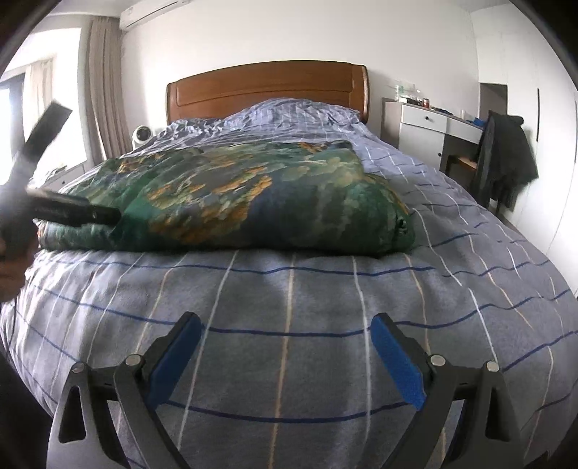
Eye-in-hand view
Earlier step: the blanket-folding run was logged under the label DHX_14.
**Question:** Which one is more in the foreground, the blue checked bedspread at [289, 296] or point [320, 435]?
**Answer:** point [320, 435]

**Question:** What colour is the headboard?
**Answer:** The headboard is brown.

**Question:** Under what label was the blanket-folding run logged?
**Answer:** DHX_14

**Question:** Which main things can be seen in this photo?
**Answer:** A bed with a headboard, a checked cover, a patterned blanket, a desk, a chair with dark clothing on it, curtains and gripper jaws are in view.

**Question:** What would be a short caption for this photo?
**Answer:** Gripper over a bedroom bed

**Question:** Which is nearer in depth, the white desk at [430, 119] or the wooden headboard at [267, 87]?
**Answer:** white desk

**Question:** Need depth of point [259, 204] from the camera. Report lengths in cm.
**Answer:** 17.7

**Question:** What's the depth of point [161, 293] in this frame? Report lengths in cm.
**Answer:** 15.2

